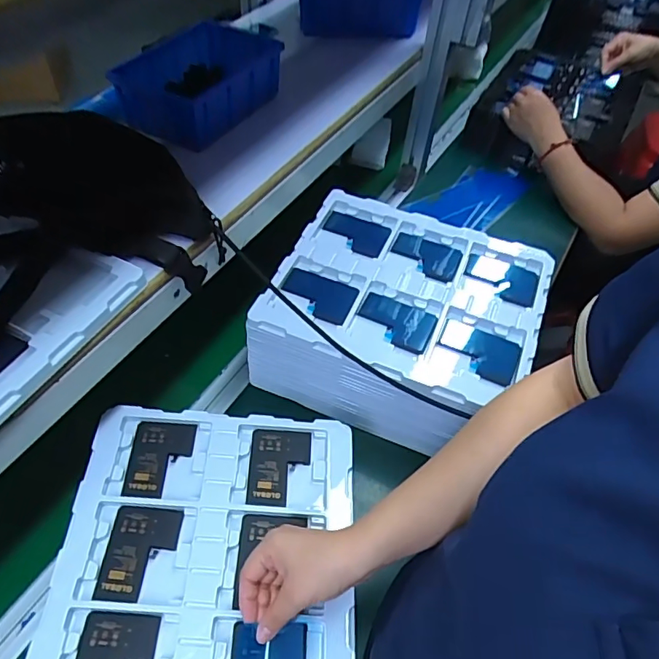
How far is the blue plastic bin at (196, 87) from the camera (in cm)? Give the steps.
Opposite edges: (131, 126), (276, 39)
Actual size ≈ 22.4 cm
Apparent size = √((276 − 131)² + (126 − 39)²) = 169 px
Focal length ≈ 510 px
Distance = focal length × actual size ÷ apparent size = 510 × 22.4 ÷ 169 = 67.6 cm
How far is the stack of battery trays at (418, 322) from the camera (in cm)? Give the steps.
Opposite edges: (259, 295), (527, 375)
Actual size ≈ 37.0 cm
Apparent size = √((527 − 259)² + (375 − 295)²) = 280 px
Distance = focal length × actual size ÷ apparent size = 510 × 37.0 ÷ 280 = 67.4 cm
